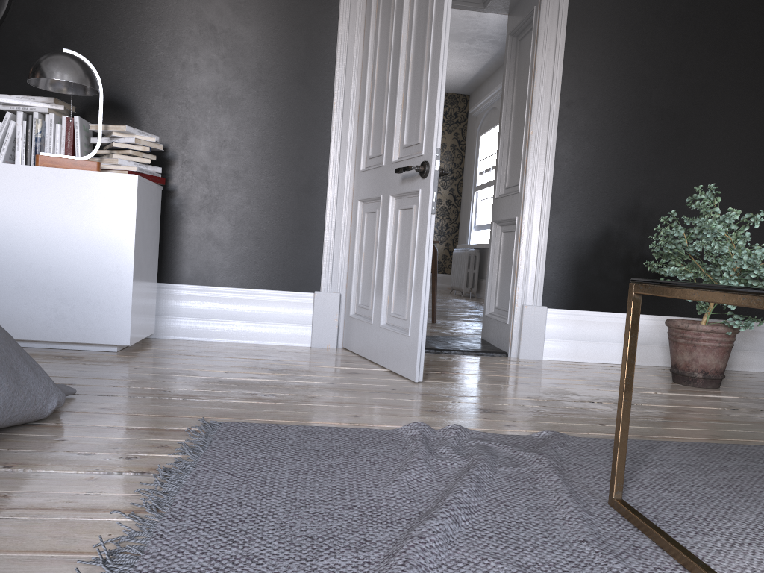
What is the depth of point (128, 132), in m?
3.552
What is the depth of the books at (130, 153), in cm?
359.7
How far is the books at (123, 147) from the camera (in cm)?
358.7
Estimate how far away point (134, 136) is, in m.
3.597
